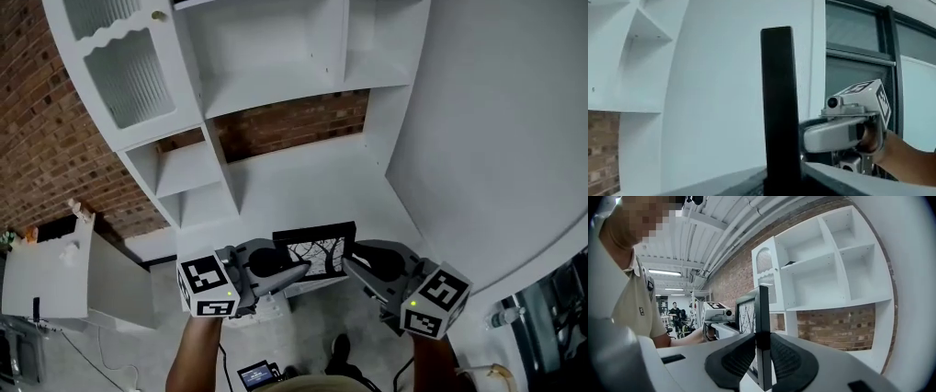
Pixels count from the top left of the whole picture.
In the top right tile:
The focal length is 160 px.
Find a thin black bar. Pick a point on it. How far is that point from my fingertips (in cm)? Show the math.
Where the fingertips would meet: at (795, 159), depth ≈ 11.0 cm
Thin black bar: at (778, 133), depth ≈ 8.8 cm
Ahead = object depth − fingertip depth = 8.8 − 11.0 = -2.2 cm
Right of the fingertips ≈ -1.1 cm
Down from the fingertips ≈ -2.6 cm
Distance = √(ahead² + right² + down²) = √((-2.2)² + (-1.1)² + (-2.6)²) = 3.6 cm
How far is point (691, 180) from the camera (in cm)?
81.1
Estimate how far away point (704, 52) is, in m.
0.943
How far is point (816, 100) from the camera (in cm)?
100.1
